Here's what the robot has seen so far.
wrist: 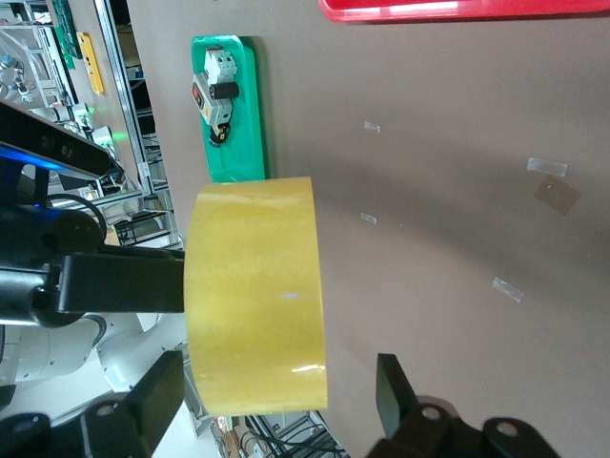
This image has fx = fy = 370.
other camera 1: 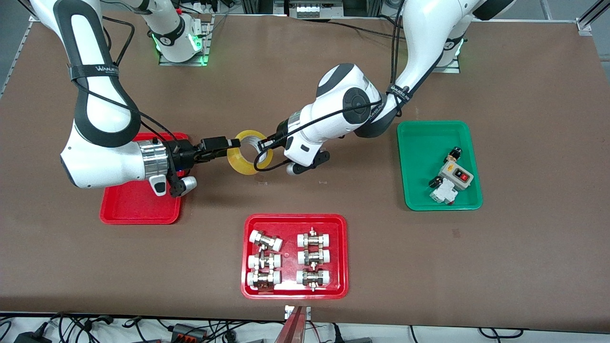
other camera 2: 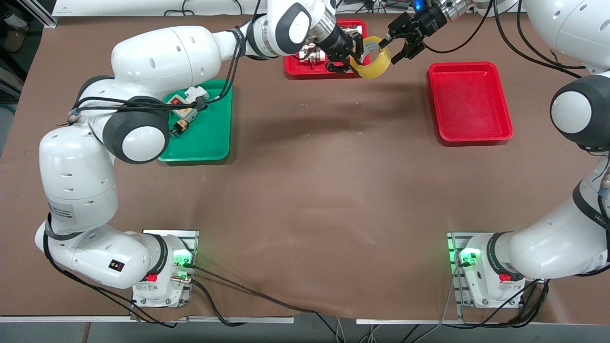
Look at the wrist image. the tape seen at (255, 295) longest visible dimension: 10.9 cm.
